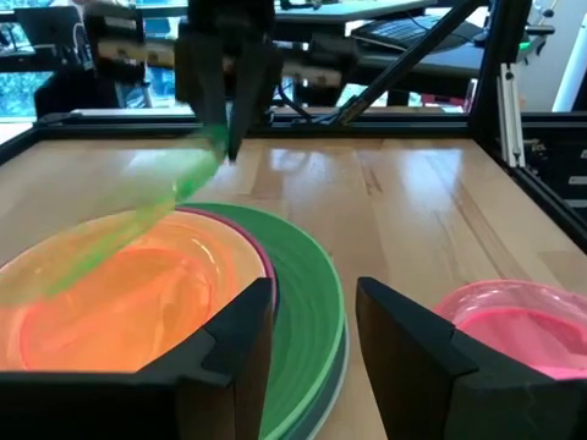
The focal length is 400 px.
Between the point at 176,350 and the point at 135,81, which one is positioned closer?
the point at 176,350

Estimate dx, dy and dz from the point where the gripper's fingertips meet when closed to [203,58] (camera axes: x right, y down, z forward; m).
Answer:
(-0.063, -0.124, 0.143)

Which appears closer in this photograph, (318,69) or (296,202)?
(318,69)

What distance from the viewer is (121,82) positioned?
0.917 ft

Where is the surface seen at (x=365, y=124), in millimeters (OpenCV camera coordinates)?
(114, -155, 645)

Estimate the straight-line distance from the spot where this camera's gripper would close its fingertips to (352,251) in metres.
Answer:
0.28

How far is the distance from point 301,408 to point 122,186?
0.40 metres

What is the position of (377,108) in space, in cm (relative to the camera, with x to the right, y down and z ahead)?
(15.0, -20.2, 72.3)

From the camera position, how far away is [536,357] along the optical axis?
0.909 ft

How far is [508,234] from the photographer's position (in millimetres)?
407

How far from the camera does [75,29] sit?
1783 millimetres

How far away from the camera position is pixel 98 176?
20.53 inches

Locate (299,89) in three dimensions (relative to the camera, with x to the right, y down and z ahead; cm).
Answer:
(0.4, -10.4, 31.7)

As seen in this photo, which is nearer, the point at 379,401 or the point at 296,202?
the point at 379,401

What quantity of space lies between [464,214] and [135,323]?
35.2 cm

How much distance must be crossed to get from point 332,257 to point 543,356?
0.579 feet

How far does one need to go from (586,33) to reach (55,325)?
1763mm

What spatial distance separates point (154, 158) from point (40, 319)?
36.4cm

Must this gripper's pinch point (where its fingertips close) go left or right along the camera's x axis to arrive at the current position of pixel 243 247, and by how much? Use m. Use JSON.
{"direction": "left", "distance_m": 0.042}

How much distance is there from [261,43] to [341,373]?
224mm

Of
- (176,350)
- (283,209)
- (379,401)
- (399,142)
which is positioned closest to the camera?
(176,350)

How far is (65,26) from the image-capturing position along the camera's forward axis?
5.836 feet

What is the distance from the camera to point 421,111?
2.343 feet

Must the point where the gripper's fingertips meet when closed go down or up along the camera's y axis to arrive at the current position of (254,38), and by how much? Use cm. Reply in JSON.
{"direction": "up", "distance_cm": 14.5}

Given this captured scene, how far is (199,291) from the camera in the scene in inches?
10.76

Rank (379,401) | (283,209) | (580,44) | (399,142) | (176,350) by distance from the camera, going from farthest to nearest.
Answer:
(580,44)
(399,142)
(283,209)
(379,401)
(176,350)

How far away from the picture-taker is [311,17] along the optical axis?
2.968ft
